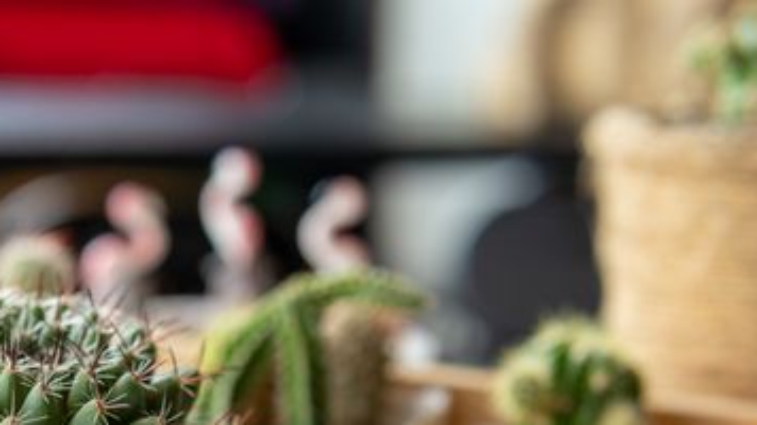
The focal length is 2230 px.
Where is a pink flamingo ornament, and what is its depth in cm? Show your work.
Position in the image: (234, 226)
Opposite edges: (228, 147), (241, 300)
Apparent span = sqrt((241 - 228)^2 + (300 - 147)^2) = 154 px
True span: about 4.7 cm
Depth = focal length * true span / apparent span = 2230 * 4.7 / 154 = 68.1 cm
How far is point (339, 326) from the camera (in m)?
0.459
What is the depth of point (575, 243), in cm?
85.5
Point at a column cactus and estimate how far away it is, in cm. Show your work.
Position in the image: (294, 351)
Opposite edges: (196, 415), (402, 279)
Apparent span = sqrt((402 - 196)^2 + (415 - 279)^2) = 247 px
True span: about 4.8 cm
Depth = focal length * true span / apparent span = 2230 * 4.8 / 247 = 43.3 cm
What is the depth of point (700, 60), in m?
0.510
